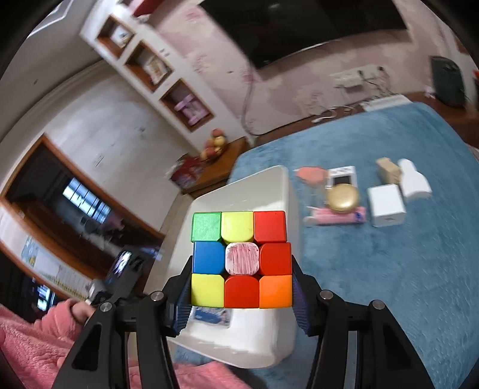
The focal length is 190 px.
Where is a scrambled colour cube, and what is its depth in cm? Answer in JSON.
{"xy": [241, 259], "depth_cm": 9.5}
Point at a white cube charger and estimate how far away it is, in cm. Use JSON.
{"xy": [386, 205], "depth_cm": 20.3}
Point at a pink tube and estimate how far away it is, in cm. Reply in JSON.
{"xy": [338, 217], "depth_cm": 25.6}
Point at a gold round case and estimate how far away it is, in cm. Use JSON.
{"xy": [343, 197], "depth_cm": 25.0}
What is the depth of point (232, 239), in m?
0.099
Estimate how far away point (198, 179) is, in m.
1.202
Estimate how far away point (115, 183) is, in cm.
168.2
